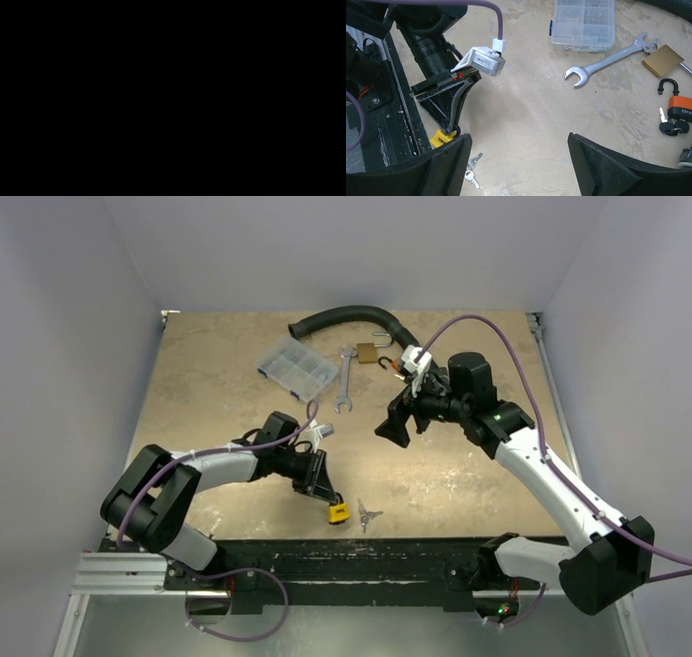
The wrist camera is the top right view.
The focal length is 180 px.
The gap between the jaw tips and the black shackle seen at 676,85 is about 39.3 centimeters.
